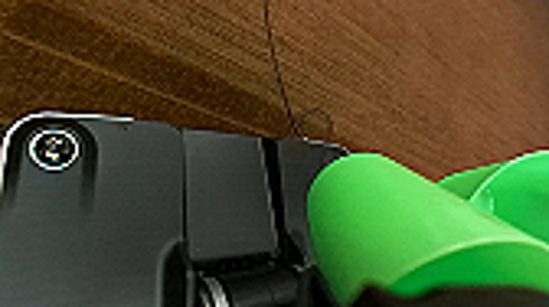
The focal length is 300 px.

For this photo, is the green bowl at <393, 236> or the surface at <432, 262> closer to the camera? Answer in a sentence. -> Looking at the green bowl at <393, 236> and the surface at <432, 262>, what sits nearer the lens is the green bowl at <393, 236>.
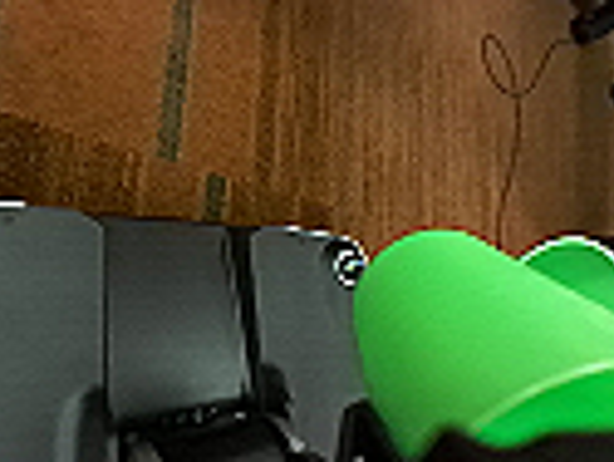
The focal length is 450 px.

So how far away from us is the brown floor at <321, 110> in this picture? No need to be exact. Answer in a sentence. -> In camera coordinates, the brown floor at <321, 110> has a depth of 1125 mm.
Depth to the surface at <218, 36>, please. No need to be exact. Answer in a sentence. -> The distance between the lens and the surface at <218, 36> is 957 mm.
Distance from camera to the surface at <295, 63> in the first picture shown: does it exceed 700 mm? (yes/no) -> Yes.
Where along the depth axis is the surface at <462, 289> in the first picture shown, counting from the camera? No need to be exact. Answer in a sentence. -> The camera sees the surface at <462, 289> in the first picture shown at a depth of 98 mm.
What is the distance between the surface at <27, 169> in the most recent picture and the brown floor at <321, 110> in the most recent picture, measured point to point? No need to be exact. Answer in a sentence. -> The distance separating the surface at <27, 169> in the most recent picture and the brown floor at <321, 110> in the most recent picture is roughly 672 mm.
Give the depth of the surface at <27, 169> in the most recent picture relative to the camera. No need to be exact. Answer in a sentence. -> The photo places the surface at <27, 169> in the most recent picture at a depth of 700 mm.
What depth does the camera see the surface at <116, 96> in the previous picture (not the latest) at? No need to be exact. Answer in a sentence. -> Relative to the camera, the surface at <116, 96> in the previous picture (not the latest) sits at a depth of 715 mm.
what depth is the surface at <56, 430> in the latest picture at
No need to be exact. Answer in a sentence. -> The estimated depth of the surface at <56, 430> in the latest picture from the camera is 423 mm.
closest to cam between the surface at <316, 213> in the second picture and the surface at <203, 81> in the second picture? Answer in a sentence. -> In the depth comparison of the surface at <316, 213> in the second picture and the surface at <203, 81> in the second picture, the closer one is the surface at <203, 81> in the second picture.
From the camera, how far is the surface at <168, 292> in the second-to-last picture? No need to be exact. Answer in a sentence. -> The surface at <168, 292> in the second-to-last picture has a depth from the camera of 403 mm.
